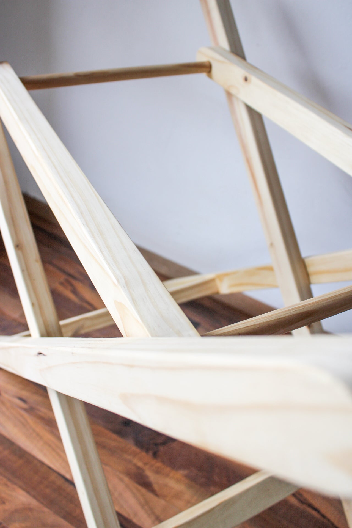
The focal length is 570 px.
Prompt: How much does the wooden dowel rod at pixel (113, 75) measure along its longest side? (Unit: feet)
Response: 1.4ft

